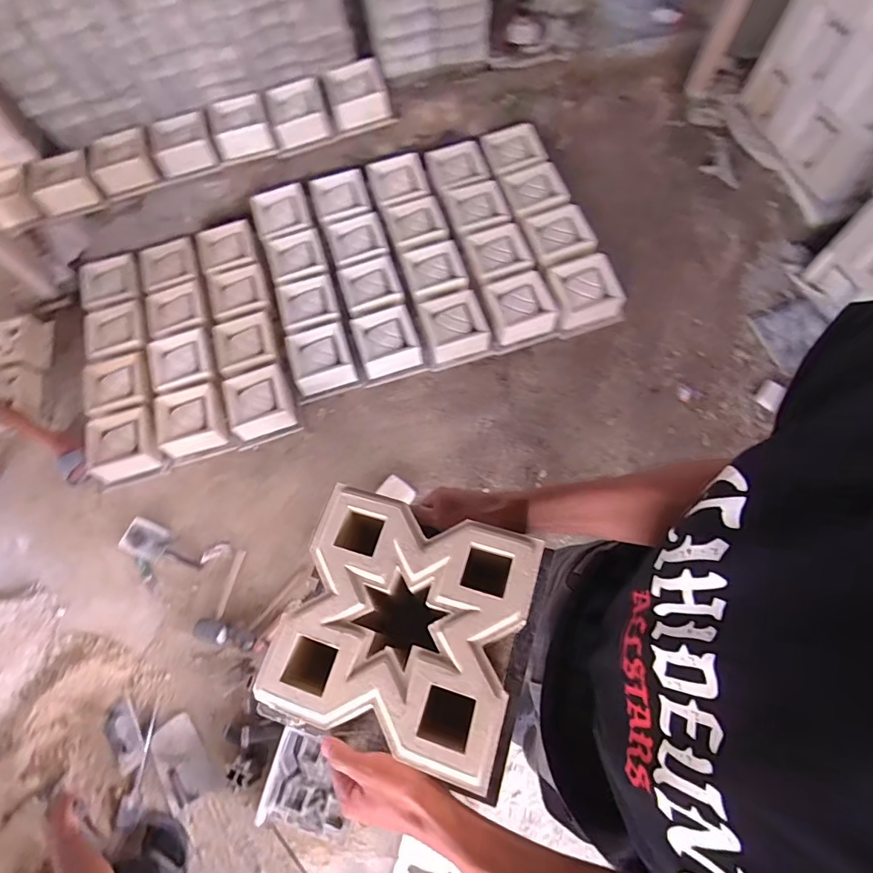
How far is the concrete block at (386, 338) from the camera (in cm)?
174.3
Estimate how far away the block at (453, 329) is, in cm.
174.0
